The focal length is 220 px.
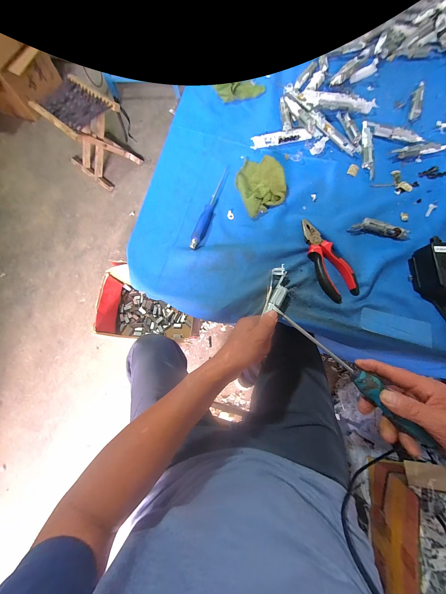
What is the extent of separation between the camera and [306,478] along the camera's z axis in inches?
14.12

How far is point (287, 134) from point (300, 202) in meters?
0.158

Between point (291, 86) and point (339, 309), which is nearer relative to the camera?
point (339, 309)

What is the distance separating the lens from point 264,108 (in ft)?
1.628

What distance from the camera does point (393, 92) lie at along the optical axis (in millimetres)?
506

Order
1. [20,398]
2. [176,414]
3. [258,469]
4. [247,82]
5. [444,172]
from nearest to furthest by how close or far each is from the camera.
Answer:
[176,414] < [258,469] < [444,172] < [247,82] < [20,398]

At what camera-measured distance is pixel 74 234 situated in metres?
1.145

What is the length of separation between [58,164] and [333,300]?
160.2 centimetres

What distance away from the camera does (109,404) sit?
3.029ft

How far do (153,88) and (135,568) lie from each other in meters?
2.213

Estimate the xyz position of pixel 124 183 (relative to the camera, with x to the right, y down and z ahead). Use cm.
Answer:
(-55.9, -64.3, 121.9)

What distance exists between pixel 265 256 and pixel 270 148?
0.257 metres

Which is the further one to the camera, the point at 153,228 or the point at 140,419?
the point at 153,228

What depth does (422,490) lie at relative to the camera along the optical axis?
632mm

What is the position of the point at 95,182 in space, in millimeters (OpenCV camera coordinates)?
(-713, -643, 1211)

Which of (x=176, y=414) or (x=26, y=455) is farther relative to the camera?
(x=26, y=455)

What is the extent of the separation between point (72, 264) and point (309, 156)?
1.133 metres

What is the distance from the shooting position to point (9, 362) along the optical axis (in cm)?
94.6

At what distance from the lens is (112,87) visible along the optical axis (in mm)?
1351

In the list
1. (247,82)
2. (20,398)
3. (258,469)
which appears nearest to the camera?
(258,469)

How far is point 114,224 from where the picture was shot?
1166mm

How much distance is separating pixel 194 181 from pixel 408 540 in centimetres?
106.8

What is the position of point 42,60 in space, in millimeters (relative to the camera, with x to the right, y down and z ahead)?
(-1097, -1443, 1313)
